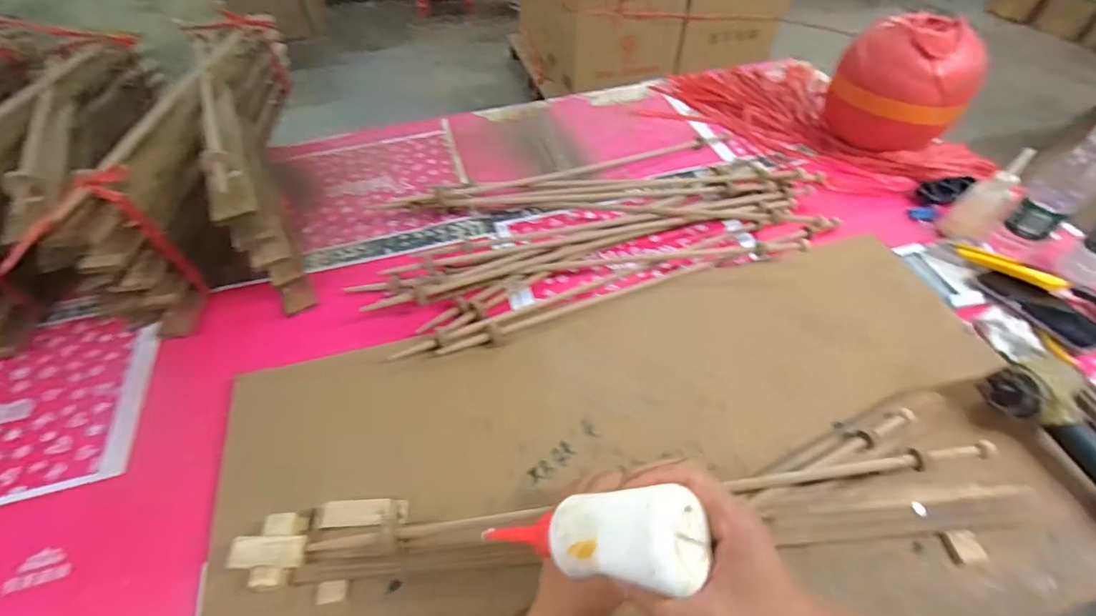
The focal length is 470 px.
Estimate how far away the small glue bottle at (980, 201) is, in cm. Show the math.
Opposite edges: (1036, 150), (949, 239)
Actual size: about 19.5 cm
Size in the image = sqrt((1036 - 949)^2 + (239 - 150)^2) = 124 px
Depth = focal length * actual size / size in the image = 470 * 19.5 / 124 = 73.9 cm
